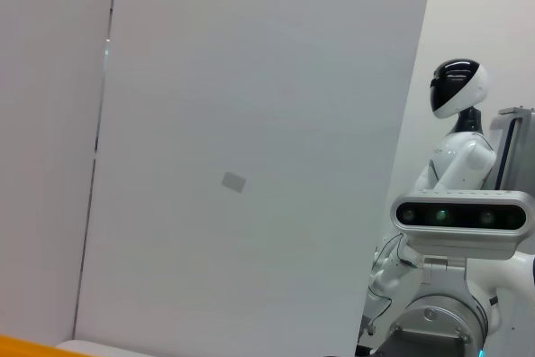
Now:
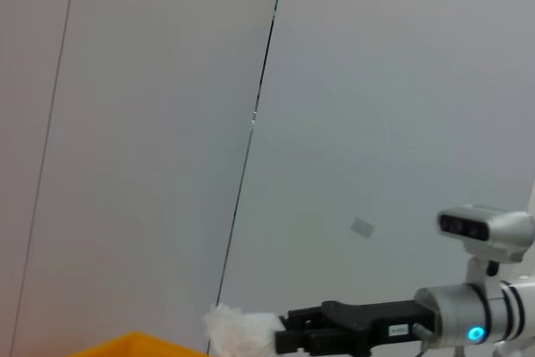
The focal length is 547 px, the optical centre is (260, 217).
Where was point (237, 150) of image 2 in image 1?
[88, 99]
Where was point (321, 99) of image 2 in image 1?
[182, 39]
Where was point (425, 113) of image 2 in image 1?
[293, 56]
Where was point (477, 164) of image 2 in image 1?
[347, 111]
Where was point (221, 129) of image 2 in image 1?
[63, 76]
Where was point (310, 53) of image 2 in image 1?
out of view
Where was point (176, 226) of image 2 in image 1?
[14, 194]
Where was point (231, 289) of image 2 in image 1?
[96, 256]
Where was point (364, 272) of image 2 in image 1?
[238, 229]
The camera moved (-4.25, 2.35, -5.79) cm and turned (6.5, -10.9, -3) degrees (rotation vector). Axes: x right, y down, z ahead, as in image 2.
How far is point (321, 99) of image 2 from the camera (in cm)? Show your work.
Match in image 1: (182, 39)
Lens distortion: small
With the camera's turn undone = (182, 39) rotated by (-6.5, 10.9, 3) degrees = (295, 106)
Shift in x = 295 - 321 = -26 px
Pixels from centre = 295 - 260 = 35 px
Depth = (focal length × move right - pixels from centre × move ahead) / shift = (547 × (-4.25) - 35 × (-5.79)) / (-26) = (-2324.75 - (-202.65)) / (-26) = -2122.1 / (-26) = 81.6 cm
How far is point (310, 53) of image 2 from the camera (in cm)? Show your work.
Match in image 1: out of view, so can't triangulate
Depth ≈ 81.3 cm
